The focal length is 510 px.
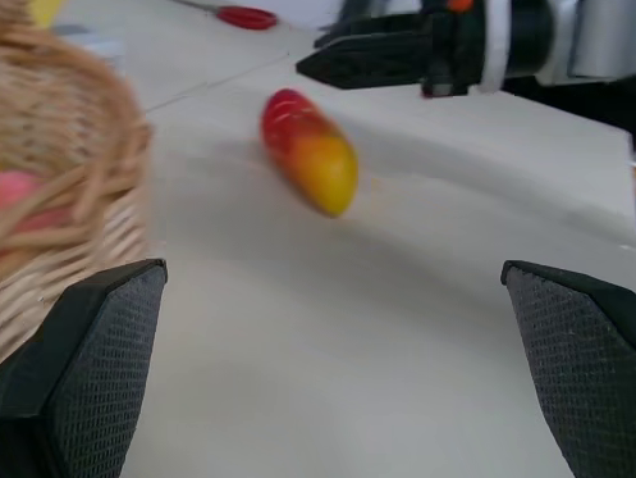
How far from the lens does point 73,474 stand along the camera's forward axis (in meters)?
0.061

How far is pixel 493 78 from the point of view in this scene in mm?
277

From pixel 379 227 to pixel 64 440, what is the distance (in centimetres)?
28.4

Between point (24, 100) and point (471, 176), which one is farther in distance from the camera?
point (471, 176)

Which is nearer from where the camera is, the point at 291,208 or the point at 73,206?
the point at 73,206

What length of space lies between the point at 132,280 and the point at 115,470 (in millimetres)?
30

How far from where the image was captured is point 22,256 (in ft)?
0.396

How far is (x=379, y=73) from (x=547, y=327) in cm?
22.2

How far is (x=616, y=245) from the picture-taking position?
38.6 cm

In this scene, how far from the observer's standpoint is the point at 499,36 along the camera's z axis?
267 mm

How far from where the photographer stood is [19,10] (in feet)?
0.694

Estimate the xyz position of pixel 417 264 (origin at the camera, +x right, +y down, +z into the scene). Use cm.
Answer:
(6.0, 1.5, 30.8)

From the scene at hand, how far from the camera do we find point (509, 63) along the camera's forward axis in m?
0.278

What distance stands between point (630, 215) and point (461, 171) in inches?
5.82

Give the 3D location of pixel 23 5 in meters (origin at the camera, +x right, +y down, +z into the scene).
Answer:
(-0.128, -0.102, 0.211)

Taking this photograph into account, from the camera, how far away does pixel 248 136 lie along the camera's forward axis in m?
0.395

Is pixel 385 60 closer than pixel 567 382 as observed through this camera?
No

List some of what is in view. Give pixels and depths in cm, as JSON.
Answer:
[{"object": "mango", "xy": [311, 149], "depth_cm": 32.5}, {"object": "basket wall", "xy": [108, 233], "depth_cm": 15.2}]
